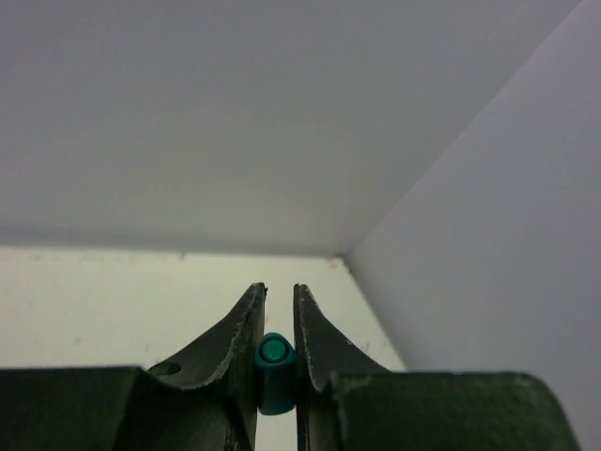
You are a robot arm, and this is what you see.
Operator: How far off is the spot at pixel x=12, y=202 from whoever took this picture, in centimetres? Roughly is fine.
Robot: 51 cm
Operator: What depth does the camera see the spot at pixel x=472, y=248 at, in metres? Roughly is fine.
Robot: 0.80 m
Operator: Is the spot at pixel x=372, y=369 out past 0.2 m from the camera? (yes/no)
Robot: no
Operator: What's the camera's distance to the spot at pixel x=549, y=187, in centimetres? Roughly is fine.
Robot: 69 cm
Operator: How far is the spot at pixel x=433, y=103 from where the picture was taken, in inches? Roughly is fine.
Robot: 28 in
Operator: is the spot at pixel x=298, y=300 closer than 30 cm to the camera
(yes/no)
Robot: yes
